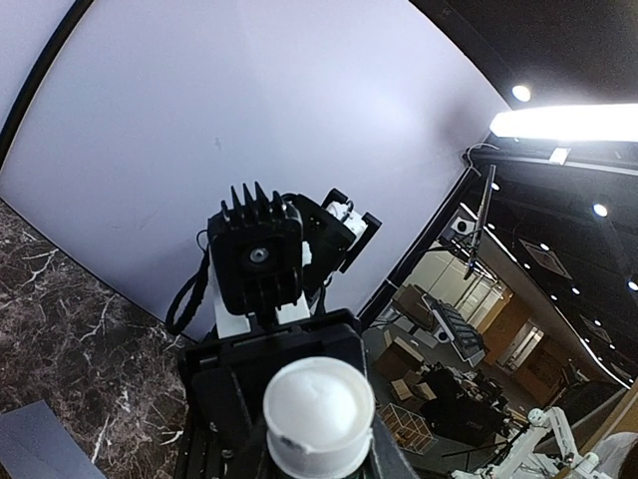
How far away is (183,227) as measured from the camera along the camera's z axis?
28.70 inches

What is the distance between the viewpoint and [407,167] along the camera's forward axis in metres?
0.75

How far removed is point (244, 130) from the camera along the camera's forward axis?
2.278 feet

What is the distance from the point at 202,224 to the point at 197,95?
0.929 ft

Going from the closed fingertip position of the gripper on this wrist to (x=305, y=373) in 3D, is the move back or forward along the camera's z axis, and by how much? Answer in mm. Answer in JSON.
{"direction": "back", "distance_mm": 26}

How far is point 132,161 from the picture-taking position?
2.227ft

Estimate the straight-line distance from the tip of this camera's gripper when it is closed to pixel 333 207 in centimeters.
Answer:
41.2

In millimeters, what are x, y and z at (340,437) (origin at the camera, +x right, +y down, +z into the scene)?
(6, 38, 58)

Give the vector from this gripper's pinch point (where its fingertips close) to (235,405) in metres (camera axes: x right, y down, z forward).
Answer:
(-0.035, 0.018, 0.044)

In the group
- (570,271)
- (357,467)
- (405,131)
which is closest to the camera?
(357,467)

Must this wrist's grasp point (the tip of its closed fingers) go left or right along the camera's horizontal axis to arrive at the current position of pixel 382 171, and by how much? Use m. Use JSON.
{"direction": "right", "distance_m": 0.159}

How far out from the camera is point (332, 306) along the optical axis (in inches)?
31.96

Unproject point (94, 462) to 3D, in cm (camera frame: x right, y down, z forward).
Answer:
(-27.5, 28.1, 31.0)

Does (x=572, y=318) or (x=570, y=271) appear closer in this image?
(x=570, y=271)

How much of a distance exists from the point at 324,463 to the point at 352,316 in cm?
13.2

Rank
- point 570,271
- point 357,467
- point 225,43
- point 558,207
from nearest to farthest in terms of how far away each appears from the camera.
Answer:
1. point 357,467
2. point 225,43
3. point 558,207
4. point 570,271

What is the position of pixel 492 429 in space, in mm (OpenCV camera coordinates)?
(2043, 2111, 3059)

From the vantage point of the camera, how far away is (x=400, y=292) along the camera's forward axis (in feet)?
2.67

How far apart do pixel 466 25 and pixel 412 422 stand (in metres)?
3.28

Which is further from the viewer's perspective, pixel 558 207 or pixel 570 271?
pixel 570 271

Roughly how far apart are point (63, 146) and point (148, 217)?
0.943 ft

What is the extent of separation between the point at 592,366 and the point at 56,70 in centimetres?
734.6

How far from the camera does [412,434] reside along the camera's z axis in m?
2.55

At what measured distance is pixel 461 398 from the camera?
9.567 feet

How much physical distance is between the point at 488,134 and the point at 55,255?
1059 mm

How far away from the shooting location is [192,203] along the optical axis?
2.357 feet

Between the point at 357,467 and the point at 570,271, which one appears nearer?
the point at 357,467
